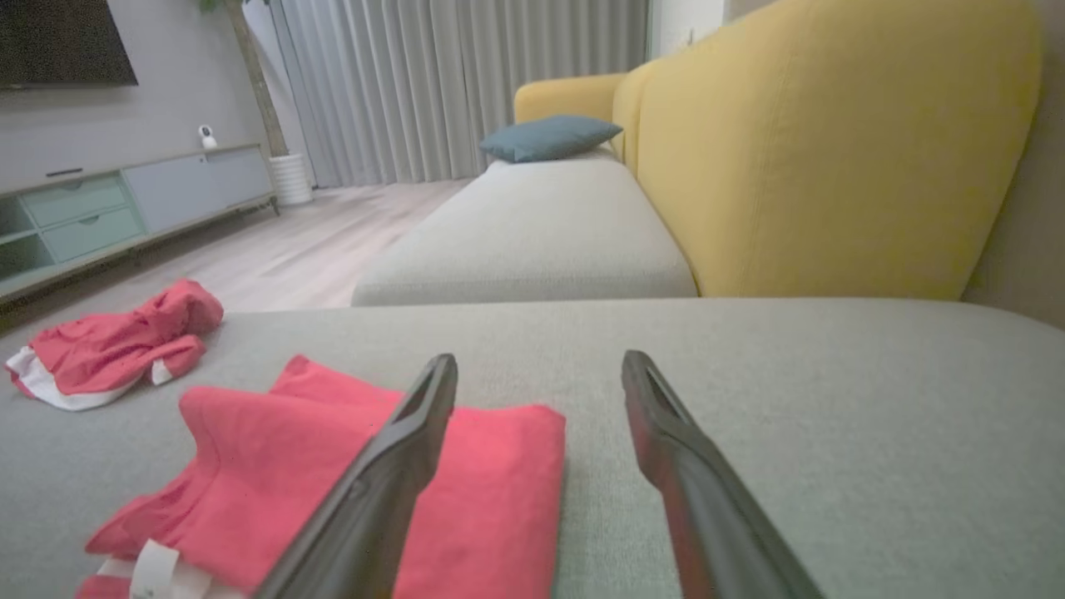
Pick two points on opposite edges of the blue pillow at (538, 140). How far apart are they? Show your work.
Real span ≈ 54.4 cm
Edge pixels: (487, 152), (616, 124)
Span in the image = √((616 − 487)² + (152 − 124)²) = 132 px
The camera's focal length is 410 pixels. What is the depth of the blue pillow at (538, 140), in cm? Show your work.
Depth = focal length × real span / span in the image = 410 × 54.4 / 132 = 169.0 cm
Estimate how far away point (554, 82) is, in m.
2.676
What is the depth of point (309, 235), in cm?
231.7
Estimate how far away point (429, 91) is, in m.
3.388
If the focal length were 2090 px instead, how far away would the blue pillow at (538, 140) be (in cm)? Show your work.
Depth = focal length × real span / span in the image = 2090 × 54.4 / 132 = 861.3 cm
